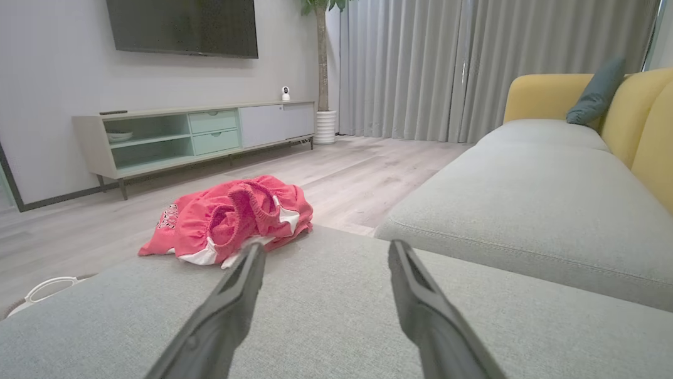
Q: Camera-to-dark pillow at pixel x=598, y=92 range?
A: 6.3 ft
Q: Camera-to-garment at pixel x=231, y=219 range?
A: 1.4 ft
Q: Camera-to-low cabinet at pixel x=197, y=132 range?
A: 7.4 ft
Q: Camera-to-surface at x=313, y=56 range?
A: 12.1 ft
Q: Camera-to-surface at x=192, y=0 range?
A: 7.7 ft
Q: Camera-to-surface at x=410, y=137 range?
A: 13.1 ft
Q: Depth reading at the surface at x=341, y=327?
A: 0.9 ft
